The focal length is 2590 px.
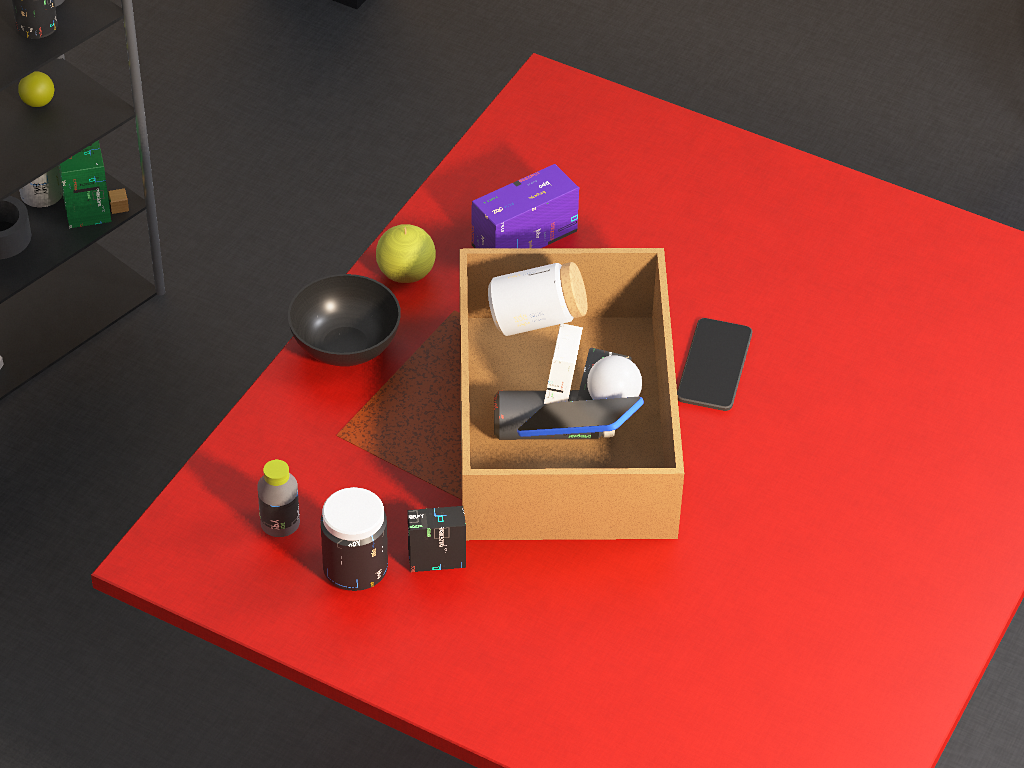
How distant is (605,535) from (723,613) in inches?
6.92

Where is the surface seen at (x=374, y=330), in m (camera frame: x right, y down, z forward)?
(-0.178, -0.069, 3.343)

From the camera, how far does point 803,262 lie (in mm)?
3454

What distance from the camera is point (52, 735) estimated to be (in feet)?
12.507

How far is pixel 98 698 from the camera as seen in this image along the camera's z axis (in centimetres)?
385.9

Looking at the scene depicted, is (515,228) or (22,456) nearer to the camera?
(515,228)

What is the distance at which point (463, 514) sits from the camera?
3.041 metres

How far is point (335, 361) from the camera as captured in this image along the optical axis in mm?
3261

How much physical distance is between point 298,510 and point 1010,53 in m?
2.306

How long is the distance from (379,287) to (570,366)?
1.054 ft

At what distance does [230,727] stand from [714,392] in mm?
1001

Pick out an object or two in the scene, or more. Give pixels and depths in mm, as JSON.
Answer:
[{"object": "jar", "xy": [354, 539], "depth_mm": 2990}, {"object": "box", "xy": [527, 212], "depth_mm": 3396}]

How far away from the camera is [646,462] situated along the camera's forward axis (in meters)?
3.202

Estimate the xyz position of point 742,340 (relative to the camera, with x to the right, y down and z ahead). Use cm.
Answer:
(29.8, -5.6, 334.2)

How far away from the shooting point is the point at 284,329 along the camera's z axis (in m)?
4.386

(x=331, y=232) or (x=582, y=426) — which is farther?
(x=331, y=232)

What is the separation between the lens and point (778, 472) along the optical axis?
10.498 ft

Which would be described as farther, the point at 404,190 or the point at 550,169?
the point at 404,190
